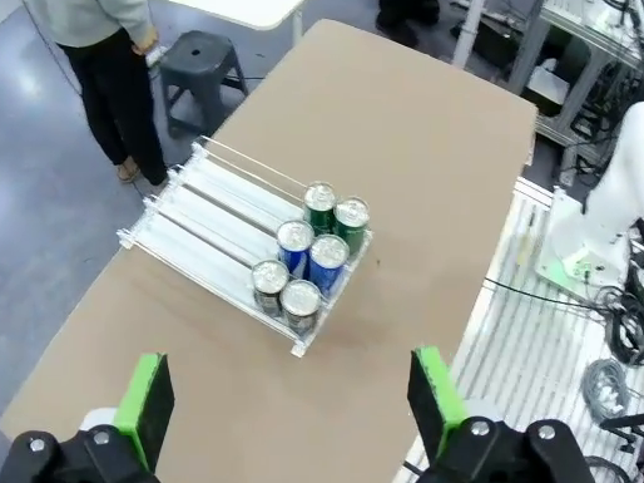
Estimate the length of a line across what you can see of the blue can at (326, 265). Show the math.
True size ≈ 5.0 cm
Opposite edges: (309, 258), (342, 271)
Apparent size = √((342 - 309)² + (271 - 258)²) = 35 px
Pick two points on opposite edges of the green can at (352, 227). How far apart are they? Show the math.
True size ≈ 4.7 cm
Opposite edges: (335, 227), (367, 227)
Apparent size = 367 - 335 = 32 px
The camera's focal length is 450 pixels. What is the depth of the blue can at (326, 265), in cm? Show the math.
Distance = focal length × true size / apparent size = 450 × 5.0 / 35 = 64.3 cm
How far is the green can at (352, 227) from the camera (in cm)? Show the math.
Distance = focal length × true size / apparent size = 450 × 4.7 / 32 = 66.1 cm
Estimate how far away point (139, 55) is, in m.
1.270
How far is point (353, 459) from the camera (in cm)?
60.8
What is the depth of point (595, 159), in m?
1.854
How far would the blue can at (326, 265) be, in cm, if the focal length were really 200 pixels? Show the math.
Distance = focal length × true size / apparent size = 200 × 5.0 / 35 = 28.6 cm
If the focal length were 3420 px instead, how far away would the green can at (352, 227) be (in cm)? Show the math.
Distance = focal length × true size / apparent size = 3420 × 4.7 / 32 = 502.3 cm
